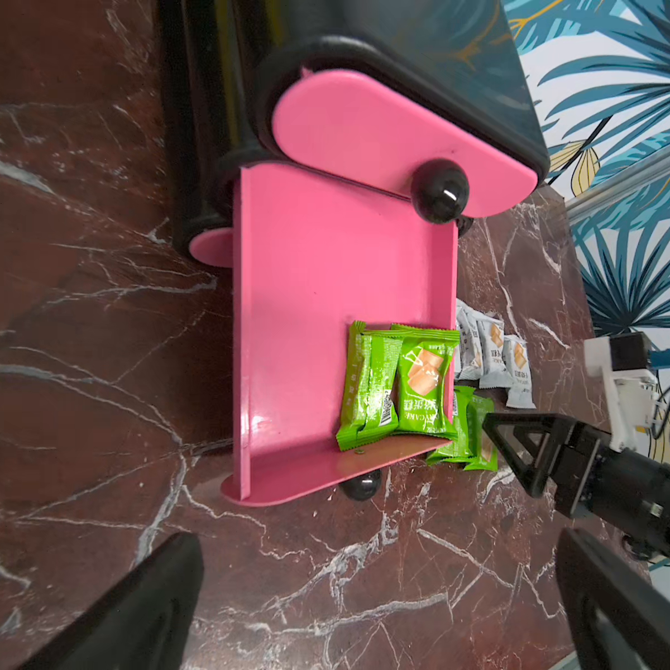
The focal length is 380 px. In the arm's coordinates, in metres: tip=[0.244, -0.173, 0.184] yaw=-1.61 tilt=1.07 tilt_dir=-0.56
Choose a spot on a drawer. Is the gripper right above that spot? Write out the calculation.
Drawer: at (307, 291)
Where the gripper would land: (175, 521)
Gap right in the image: about 0.038 m
Gap up in the image: about 0.127 m
Image right, in the arm's axes = (cos(yaw), sin(yaw)) = (cos(-1.61), sin(-1.61)) = (-0.039, -0.999)
Image up, in the arm's axes = (-sin(yaw), cos(yaw)) = (0.999, -0.039)
Move = gap right * image right + gap up * image up = 0.038 * (-0.039, -0.999) + 0.127 * (0.999, -0.039) = (0.125, -0.043) m
New position = tip + move = (0.244, -0.173) + (0.125, -0.043) = (0.369, -0.216) m
Length of the move = sqrt(0.125^2 + (-0.043)^2) = 0.132 m
Lined up (within 0.02 m)? 0.132 >= 0.02, so no
